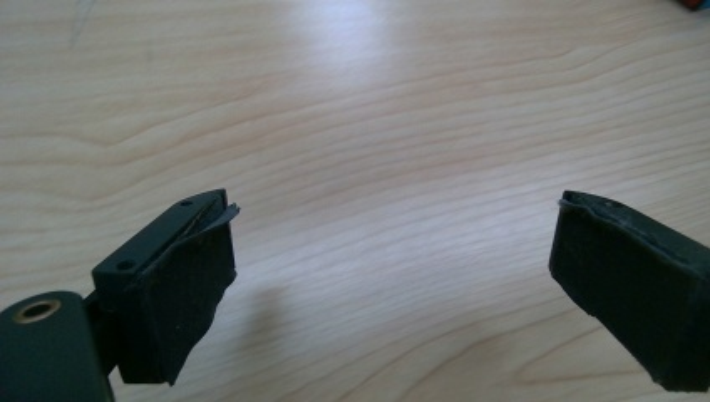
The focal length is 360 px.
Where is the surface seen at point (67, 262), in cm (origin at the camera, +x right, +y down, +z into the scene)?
(-9.7, 2.1, 12.1)

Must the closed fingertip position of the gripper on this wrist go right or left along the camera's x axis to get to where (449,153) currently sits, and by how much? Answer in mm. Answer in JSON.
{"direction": "right", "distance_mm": 30}

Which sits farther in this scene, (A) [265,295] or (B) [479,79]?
(B) [479,79]

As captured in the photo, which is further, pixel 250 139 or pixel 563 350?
pixel 250 139

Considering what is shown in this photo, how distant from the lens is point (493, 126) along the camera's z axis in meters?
0.16

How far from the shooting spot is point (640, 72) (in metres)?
0.18

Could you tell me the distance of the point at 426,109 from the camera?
0.16 m

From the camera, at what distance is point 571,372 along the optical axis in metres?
0.11

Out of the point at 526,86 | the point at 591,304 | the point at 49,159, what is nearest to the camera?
the point at 591,304

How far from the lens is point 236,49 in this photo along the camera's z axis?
0.18 meters

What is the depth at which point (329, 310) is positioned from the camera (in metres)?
0.12

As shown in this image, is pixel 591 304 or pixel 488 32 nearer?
pixel 591 304

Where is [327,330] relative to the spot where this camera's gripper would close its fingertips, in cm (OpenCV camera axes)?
(-1.8, 3.3, 0.0)

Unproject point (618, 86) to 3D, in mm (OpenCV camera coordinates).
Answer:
(127, -55, 174)

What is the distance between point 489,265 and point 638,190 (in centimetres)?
7.4

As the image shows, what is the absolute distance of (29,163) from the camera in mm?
140

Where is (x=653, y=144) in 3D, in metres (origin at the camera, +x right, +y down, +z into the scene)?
(0.130, -0.024, 0.157)

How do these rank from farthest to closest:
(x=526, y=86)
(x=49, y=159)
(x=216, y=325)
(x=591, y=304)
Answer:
(x=526, y=86) > (x=49, y=159) > (x=216, y=325) > (x=591, y=304)

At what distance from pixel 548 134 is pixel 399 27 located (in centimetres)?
9.2

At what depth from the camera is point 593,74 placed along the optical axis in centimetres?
17.8

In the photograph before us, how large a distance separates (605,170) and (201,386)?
16.8 centimetres

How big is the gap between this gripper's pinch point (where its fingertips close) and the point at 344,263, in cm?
2.2

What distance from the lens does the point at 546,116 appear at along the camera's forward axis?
0.532 ft

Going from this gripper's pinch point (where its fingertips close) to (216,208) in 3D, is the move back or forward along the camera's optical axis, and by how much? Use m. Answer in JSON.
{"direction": "back", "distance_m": 0.028}

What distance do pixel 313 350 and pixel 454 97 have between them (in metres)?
0.12

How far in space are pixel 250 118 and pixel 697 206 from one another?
184 millimetres

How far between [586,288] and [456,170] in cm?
7.3
